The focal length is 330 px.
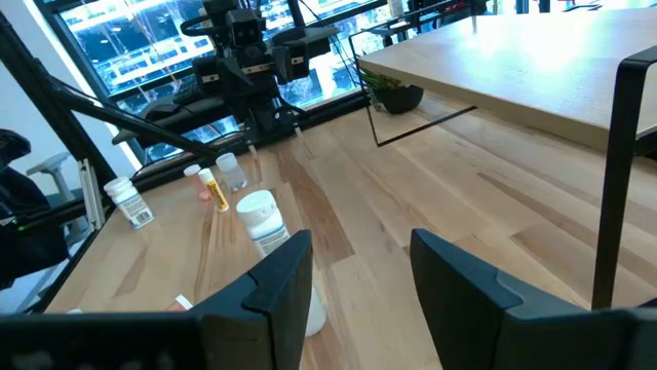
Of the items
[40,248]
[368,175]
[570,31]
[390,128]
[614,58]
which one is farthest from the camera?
[40,248]

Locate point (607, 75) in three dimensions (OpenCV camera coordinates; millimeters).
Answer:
(166, -68, 201)

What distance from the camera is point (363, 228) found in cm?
39.3

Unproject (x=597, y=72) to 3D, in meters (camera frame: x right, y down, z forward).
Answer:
(0.166, -0.072, 0.209)

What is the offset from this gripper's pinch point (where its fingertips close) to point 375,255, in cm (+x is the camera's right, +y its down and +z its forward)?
(3.1, 5.4, 24.1)

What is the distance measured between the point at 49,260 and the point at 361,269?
1.69 meters

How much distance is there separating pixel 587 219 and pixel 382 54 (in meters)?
0.31

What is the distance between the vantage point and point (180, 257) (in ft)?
1.48

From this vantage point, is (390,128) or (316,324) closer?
(316,324)

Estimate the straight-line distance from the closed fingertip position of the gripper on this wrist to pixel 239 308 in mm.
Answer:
58

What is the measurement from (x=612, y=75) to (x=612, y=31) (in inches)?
4.25

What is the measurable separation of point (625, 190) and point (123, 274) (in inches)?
21.05

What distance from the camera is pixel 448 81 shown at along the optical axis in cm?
27.6

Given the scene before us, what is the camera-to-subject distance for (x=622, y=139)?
5.77 inches

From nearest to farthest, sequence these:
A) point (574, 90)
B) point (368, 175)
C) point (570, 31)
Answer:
1. point (574, 90)
2. point (570, 31)
3. point (368, 175)

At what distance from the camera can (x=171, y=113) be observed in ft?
2.27

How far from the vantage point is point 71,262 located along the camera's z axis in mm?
531

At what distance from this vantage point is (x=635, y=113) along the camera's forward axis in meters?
0.14

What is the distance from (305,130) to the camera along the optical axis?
75.0 centimetres

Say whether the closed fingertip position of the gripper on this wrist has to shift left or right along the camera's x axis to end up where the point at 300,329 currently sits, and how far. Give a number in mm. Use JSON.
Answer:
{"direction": "left", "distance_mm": 19}

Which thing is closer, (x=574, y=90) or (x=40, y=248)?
(x=574, y=90)

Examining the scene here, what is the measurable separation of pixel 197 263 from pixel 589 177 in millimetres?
473

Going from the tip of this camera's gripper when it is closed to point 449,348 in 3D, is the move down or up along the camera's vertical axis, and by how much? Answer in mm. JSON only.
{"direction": "down", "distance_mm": 20}

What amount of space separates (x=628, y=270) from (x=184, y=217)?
0.56m

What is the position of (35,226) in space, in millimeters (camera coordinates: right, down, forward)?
(-635, 85, 696)

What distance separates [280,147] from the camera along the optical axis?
2.290 feet

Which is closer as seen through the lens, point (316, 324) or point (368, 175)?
point (316, 324)
